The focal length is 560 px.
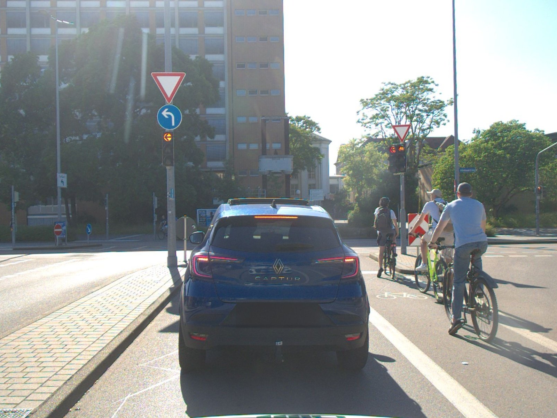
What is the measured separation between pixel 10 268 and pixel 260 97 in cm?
6561

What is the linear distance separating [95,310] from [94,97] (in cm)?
4450

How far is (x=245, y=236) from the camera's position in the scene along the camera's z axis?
193 inches

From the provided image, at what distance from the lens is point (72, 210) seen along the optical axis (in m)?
65.9

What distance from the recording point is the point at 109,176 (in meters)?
49.4

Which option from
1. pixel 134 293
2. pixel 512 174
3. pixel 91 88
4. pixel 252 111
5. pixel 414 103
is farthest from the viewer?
pixel 252 111

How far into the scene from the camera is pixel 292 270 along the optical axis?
4867mm

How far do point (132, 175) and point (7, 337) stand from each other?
46.1 metres

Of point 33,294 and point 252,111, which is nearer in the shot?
point 33,294

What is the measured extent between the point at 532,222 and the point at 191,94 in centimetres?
3221

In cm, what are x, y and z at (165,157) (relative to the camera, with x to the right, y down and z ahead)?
(-1063, -465, 5287)

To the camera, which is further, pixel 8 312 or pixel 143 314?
pixel 8 312

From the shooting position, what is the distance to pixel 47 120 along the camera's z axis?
49.2 meters

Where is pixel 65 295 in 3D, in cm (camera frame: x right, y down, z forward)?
(-377, 145, 990)

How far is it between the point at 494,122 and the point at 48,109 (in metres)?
38.1

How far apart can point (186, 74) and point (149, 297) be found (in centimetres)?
663

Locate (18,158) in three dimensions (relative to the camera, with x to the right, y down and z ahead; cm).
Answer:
(-2151, -396, 4615)

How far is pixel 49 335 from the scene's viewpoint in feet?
20.5

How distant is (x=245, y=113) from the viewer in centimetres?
7946

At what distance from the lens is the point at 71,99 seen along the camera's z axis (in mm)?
49384

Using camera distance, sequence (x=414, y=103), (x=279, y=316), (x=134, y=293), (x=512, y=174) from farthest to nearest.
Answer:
(x=414, y=103)
(x=512, y=174)
(x=134, y=293)
(x=279, y=316)

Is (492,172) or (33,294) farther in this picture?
(492,172)

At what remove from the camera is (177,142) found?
177 ft
